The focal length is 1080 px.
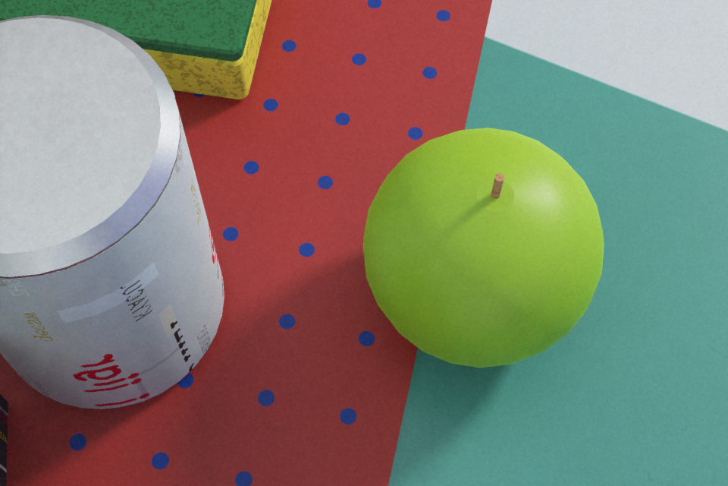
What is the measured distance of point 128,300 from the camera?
0.908 feet

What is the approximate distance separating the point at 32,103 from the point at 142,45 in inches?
4.46

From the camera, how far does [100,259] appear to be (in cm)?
25.2

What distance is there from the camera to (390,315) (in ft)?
1.055

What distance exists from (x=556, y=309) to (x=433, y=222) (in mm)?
43

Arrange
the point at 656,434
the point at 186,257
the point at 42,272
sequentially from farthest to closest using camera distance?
1. the point at 656,434
2. the point at 186,257
3. the point at 42,272

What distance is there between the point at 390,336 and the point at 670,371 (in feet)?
0.300

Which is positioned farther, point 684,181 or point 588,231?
point 684,181

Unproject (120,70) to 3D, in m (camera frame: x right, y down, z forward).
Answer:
(-0.060, -0.043, 0.266)

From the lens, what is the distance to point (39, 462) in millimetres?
335

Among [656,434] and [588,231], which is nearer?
[588,231]

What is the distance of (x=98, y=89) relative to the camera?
26.4 centimetres

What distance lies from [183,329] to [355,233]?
79 mm

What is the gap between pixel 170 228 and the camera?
0.889 ft

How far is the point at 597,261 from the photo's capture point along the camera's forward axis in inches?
12.34

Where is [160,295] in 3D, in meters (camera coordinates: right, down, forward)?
(-0.054, 0.014, 0.288)

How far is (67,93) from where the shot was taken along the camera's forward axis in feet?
0.864
